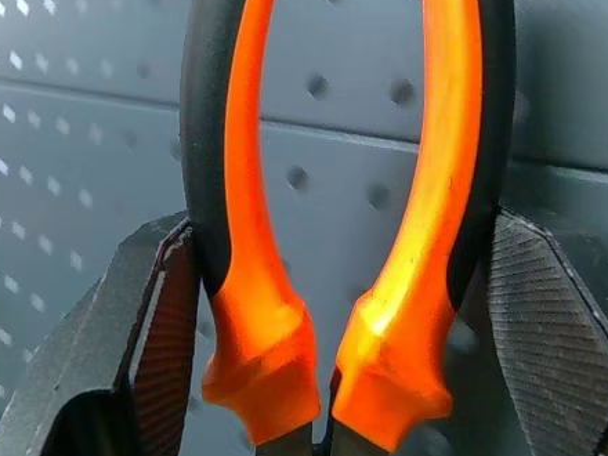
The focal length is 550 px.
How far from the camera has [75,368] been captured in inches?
2.45

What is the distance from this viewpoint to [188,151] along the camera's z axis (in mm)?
80

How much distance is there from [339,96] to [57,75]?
5.43 inches

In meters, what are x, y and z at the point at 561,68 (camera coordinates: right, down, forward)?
(0.051, -0.032, 0.107)

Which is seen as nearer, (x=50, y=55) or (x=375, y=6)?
(x=375, y=6)

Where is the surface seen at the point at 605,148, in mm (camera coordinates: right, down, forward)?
(58, -15, 104)

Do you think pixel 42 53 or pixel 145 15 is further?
pixel 42 53

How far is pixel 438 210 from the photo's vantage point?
0.266ft

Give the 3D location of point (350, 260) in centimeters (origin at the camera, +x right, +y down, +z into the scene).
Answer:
(1.1, 0.8, 13.5)

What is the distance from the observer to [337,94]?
0.448ft

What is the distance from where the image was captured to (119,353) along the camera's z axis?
0.207ft

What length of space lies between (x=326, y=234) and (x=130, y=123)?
90 millimetres

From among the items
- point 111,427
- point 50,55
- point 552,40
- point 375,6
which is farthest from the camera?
point 50,55

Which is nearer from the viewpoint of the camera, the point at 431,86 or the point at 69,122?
the point at 431,86

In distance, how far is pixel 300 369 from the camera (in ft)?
0.281

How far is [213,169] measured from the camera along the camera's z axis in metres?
0.079

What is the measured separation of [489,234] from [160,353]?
5.4 centimetres

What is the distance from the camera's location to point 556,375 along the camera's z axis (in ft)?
0.239

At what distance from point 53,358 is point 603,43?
108 mm

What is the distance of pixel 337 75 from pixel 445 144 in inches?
2.50

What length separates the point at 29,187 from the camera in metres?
0.227

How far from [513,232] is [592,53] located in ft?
0.154

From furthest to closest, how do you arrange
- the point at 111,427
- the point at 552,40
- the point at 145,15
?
the point at 145,15
the point at 552,40
the point at 111,427
